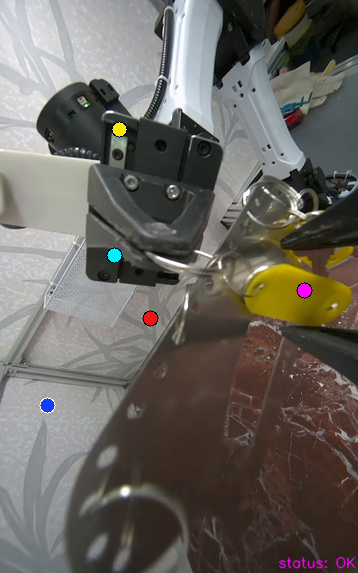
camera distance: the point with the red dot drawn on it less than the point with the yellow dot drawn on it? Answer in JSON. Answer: {"result": false}
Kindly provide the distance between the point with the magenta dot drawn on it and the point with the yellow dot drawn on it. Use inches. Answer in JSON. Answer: {"result_in": 5.2}
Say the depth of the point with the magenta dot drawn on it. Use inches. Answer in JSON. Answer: {"result_in": 3.4}
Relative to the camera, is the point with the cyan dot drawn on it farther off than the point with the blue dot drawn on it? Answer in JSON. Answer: {"result": false}
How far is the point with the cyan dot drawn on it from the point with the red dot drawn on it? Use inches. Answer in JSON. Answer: {"result_in": 26.1}
